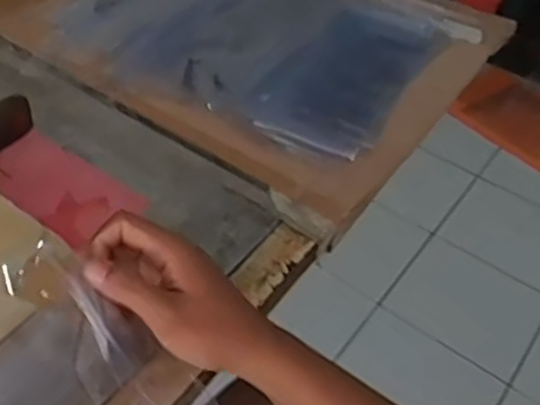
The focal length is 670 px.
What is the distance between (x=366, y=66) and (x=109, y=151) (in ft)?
1.05

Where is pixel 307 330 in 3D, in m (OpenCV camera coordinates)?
(0.079, 0.301, 1.710)

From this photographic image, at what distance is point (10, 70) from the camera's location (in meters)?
0.70

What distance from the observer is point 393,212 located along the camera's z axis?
1936mm

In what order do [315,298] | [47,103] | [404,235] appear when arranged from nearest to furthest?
[47,103], [315,298], [404,235]

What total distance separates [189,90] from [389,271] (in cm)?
132.1

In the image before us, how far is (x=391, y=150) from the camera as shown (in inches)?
26.67

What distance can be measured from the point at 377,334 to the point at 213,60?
109.1 cm

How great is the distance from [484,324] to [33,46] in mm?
1554

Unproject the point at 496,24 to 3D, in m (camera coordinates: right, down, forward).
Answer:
(0.283, -0.230, 0.913)

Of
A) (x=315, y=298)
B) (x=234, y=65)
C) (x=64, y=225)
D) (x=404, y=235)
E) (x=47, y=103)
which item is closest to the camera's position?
(x=64, y=225)

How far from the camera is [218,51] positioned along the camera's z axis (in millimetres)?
773

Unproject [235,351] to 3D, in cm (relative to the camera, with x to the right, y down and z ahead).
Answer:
(-2.4, 9.5, 45.2)

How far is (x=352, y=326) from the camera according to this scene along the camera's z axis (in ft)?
5.62

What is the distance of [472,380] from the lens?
1.69 meters

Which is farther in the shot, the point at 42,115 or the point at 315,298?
the point at 315,298

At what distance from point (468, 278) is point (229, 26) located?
4.330 feet

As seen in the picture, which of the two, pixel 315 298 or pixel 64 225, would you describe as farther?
pixel 315 298

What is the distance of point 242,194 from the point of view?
0.62 meters

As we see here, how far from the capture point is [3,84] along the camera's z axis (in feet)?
2.21

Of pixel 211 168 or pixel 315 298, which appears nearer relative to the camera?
pixel 211 168

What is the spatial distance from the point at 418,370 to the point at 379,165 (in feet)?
3.75

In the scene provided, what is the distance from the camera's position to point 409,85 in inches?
29.37
